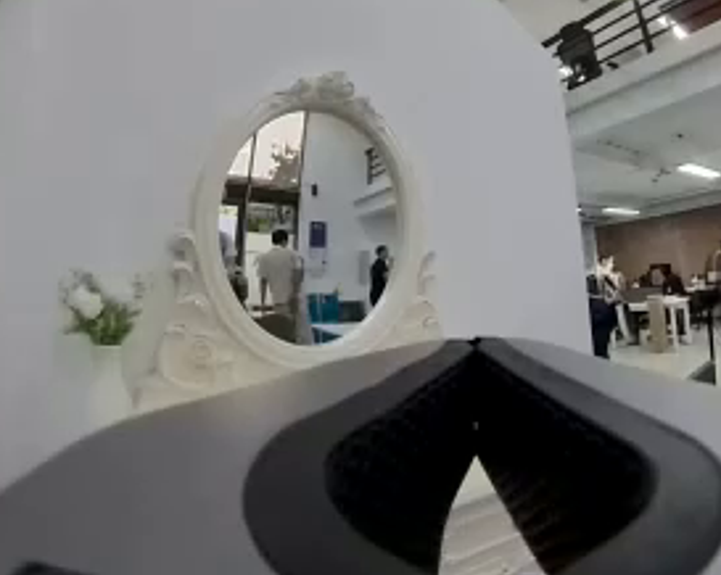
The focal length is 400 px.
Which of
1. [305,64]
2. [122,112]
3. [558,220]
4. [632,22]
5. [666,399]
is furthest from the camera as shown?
[632,22]

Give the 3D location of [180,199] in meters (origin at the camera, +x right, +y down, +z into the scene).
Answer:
(-0.395, -0.170, 0.867)

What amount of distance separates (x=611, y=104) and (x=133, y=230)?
3.732m

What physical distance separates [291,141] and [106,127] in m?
0.434

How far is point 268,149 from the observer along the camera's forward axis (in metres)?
0.964

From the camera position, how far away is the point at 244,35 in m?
0.890

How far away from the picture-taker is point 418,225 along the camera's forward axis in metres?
1.077

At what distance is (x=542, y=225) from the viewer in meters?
1.317

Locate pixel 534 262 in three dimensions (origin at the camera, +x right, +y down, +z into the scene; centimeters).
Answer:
(58.0, -6.0, 128.6)

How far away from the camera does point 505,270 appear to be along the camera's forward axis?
4.005 feet

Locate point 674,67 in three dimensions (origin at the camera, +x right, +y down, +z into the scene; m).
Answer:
(2.434, -1.573, 2.123)

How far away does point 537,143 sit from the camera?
1.326 meters

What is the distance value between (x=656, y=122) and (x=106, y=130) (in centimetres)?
403.2

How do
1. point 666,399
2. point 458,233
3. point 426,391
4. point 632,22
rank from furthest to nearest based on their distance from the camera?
point 632,22, point 458,233, point 426,391, point 666,399

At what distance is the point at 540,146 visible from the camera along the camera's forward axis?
1.330 metres

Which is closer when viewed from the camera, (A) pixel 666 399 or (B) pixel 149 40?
(A) pixel 666 399

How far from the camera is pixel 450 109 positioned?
114.7cm

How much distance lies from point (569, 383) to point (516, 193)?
1306mm

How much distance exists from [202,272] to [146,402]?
0.284 meters

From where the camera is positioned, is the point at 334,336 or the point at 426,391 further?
the point at 334,336

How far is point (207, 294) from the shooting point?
2.887 feet

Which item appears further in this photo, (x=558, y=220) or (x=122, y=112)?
(x=558, y=220)

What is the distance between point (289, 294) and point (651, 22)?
3808 millimetres
